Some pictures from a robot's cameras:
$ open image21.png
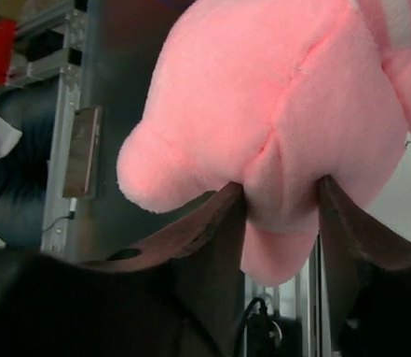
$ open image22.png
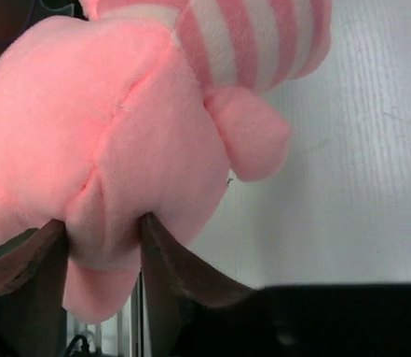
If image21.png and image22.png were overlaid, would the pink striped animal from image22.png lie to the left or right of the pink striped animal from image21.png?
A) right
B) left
B) left
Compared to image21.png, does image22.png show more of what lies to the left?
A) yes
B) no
B) no
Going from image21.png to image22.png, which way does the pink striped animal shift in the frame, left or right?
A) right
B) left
B) left
